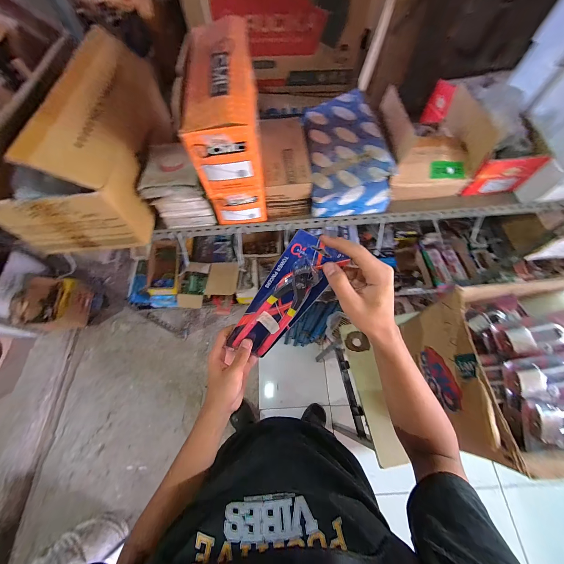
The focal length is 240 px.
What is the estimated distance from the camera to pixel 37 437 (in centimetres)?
135.3

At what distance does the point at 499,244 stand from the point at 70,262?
1438 millimetres

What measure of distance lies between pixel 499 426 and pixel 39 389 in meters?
2.14

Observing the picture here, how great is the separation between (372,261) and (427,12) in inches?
36.12

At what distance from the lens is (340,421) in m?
1.30

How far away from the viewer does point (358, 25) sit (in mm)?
658

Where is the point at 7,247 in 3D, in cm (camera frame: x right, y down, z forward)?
(-148.7, -18.5, 129.5)

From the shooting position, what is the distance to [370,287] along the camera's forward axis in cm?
29.9

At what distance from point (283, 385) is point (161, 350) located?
81.7cm

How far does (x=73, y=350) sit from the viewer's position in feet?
5.08

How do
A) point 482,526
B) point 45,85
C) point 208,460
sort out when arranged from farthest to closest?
point 45,85 > point 208,460 > point 482,526

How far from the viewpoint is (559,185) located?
0.55m

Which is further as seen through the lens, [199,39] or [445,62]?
[445,62]

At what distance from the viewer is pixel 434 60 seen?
729mm

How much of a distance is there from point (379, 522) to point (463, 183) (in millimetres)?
714

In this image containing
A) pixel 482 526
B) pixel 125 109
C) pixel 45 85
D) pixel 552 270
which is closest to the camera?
pixel 482 526

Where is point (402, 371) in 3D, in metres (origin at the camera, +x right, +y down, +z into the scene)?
(0.165, 0.122, 0.326)

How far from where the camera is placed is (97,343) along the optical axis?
5.157ft

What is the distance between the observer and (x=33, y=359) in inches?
57.47

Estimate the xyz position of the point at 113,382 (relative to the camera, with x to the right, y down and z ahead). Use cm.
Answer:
(-102.6, 61.6, 145.8)

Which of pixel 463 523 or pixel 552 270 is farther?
pixel 552 270

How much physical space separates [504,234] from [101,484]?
2.19 meters

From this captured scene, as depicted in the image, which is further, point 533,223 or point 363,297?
point 533,223
